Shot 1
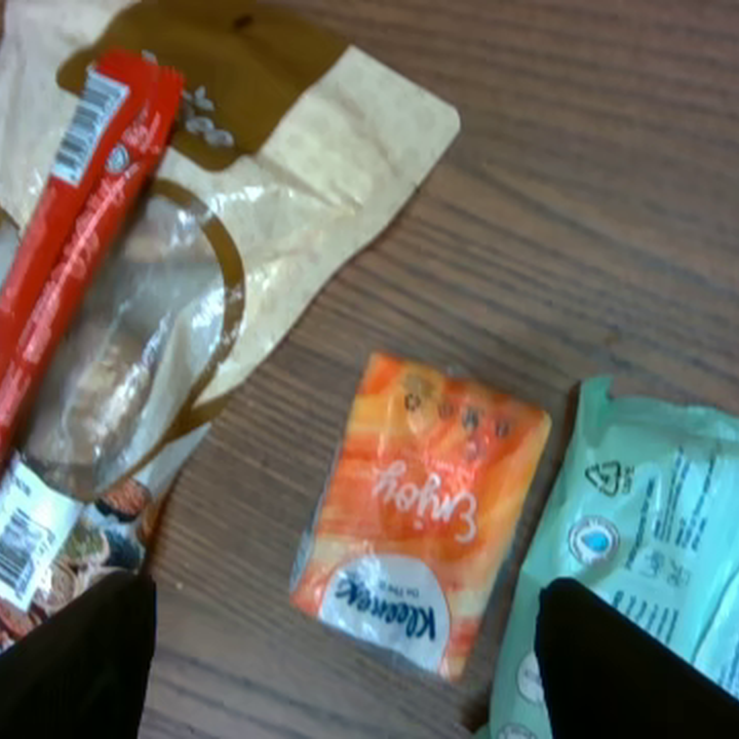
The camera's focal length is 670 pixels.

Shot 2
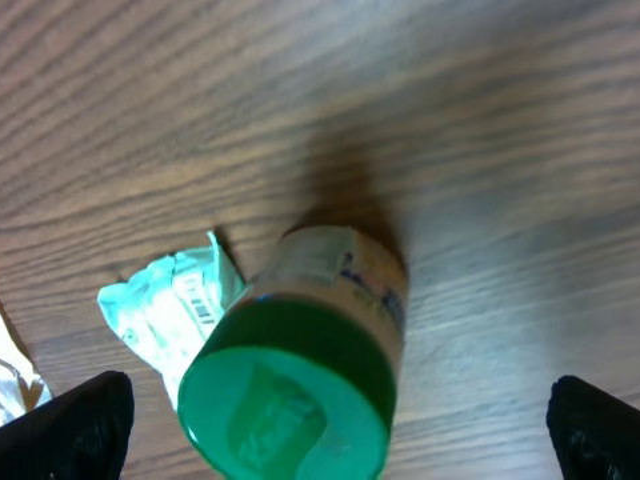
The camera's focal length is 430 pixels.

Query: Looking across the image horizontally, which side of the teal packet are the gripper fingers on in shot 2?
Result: right
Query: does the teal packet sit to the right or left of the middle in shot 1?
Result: right
